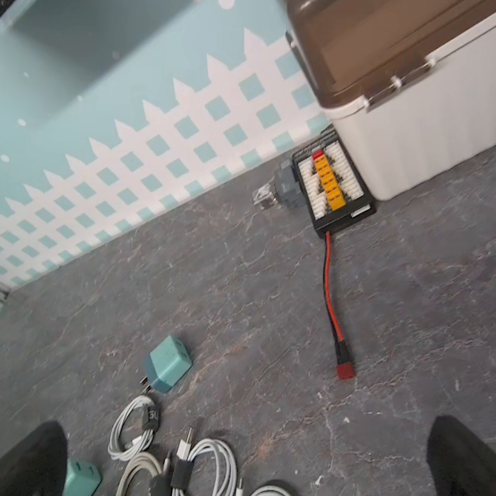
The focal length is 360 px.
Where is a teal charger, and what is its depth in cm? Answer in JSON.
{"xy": [167, 364], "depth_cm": 40.2}
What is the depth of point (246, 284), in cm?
44.0
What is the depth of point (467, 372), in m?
0.267
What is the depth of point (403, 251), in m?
0.349
